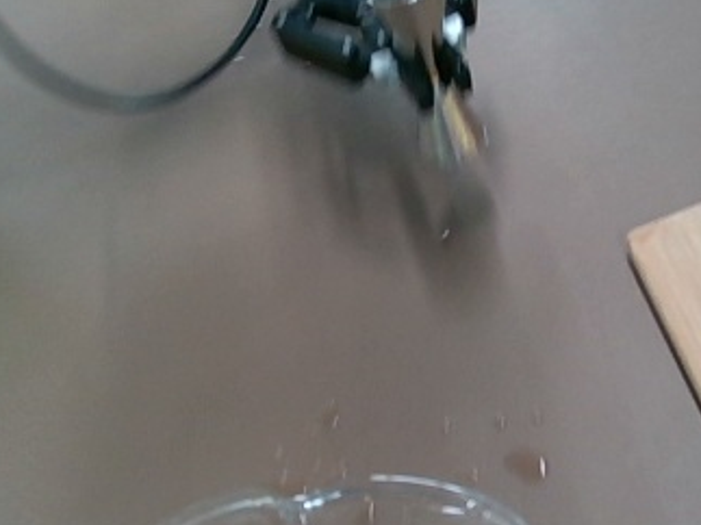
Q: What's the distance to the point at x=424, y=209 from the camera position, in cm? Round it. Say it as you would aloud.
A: fifty-six centimetres
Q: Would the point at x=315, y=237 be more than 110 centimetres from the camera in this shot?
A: no
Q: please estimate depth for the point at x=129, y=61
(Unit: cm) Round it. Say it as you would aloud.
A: eighty centimetres
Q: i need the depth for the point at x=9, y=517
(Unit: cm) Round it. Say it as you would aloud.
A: fifty-six centimetres
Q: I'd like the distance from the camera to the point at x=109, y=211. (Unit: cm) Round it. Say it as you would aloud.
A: sixty-nine centimetres
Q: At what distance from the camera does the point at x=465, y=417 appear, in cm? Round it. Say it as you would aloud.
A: forty-seven centimetres
